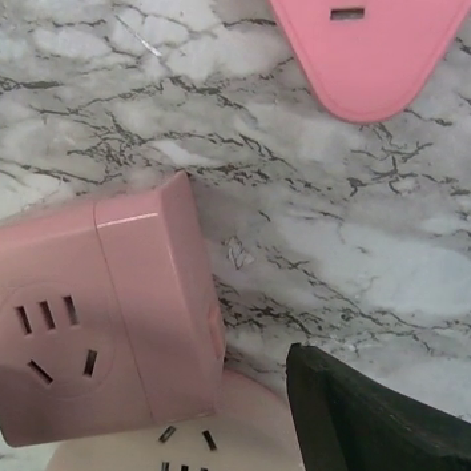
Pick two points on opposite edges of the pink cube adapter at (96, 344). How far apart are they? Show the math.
Actual size ≈ 5.7 cm
Opposite edges: (59, 209), (120, 429)
Size in the image = √((120 - 59)² + (429 - 209)²) = 228 px
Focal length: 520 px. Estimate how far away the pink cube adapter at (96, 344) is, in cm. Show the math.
Depth = focal length × actual size / size in the image = 520 × 5.7 / 228 = 13.0 cm
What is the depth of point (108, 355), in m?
0.128
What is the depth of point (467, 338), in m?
0.173
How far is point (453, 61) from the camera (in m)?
0.149
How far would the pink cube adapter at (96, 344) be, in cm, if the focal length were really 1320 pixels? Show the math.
Depth = focal length × actual size / size in the image = 1320 × 5.7 / 228 = 33.0 cm
